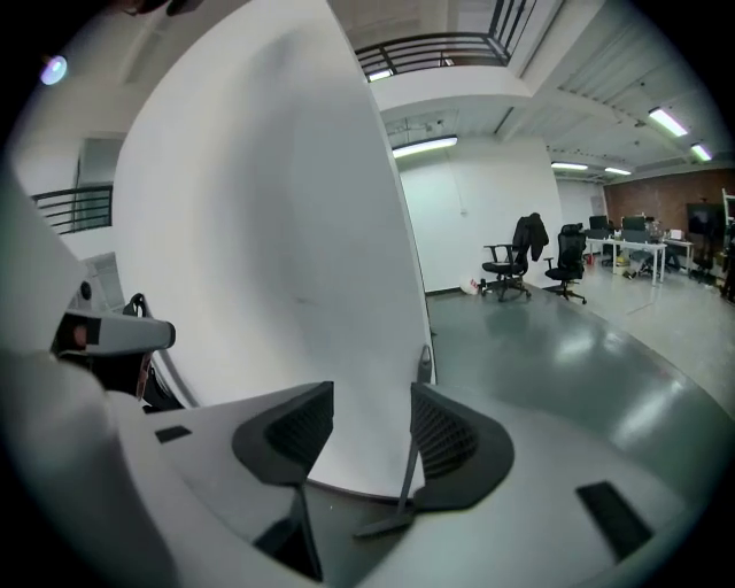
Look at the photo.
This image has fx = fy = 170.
Calculate the distance from pixel column 333, row 295 to the white curved wall at column 264, row 230. -> around 16cm
How far off is pixel column 442, row 314 from whoever took this picture? -> around 227cm
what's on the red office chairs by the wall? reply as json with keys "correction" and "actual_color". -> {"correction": "the office chairs by the wall aren't red; one of them has a dark jacket over it", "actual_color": "black"}
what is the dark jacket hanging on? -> it's draped over one of the black office chairs.
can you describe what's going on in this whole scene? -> a gripper with dark, textured fingertips is right in front of a big white panel that looks curved through the fisheye lens. behind it is an open indoor space with a shiny floor, office chairs, desks and bright ceiling lights. there's also an upper level with dark railings.
